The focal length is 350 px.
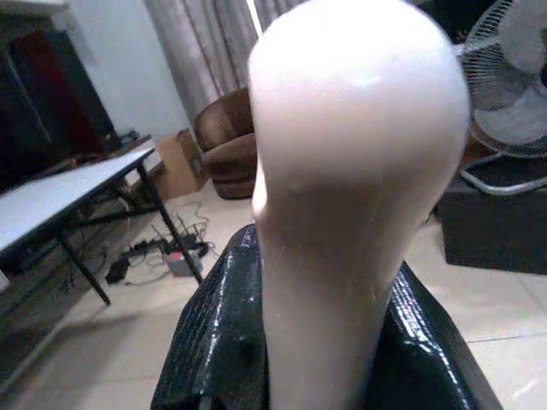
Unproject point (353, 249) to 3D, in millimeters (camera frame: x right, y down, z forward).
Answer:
(14, 8, 64)

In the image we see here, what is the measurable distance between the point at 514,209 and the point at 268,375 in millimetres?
1110

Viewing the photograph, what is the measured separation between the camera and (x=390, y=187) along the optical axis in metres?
0.061

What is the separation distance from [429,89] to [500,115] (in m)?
1.036

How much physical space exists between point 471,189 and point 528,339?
409 mm

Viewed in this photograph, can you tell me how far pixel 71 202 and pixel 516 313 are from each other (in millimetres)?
1226

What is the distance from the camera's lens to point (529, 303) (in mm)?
945

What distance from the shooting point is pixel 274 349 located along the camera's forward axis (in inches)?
2.39

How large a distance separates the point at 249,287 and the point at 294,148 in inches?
1.00

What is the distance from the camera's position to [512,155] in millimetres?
929

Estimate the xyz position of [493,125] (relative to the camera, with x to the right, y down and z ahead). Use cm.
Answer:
(57.3, -21.3, 91.8)

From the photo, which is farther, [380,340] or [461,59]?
[461,59]

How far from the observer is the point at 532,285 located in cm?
99.0

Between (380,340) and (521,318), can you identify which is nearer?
(380,340)

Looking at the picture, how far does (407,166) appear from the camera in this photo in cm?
6.1

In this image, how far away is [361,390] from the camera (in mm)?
61

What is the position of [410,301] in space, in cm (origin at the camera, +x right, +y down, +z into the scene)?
(2.6, 1.8, 6.7)

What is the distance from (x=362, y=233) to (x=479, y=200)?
42.87 inches

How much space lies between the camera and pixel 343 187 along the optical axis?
59 mm

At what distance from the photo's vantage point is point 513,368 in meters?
0.830
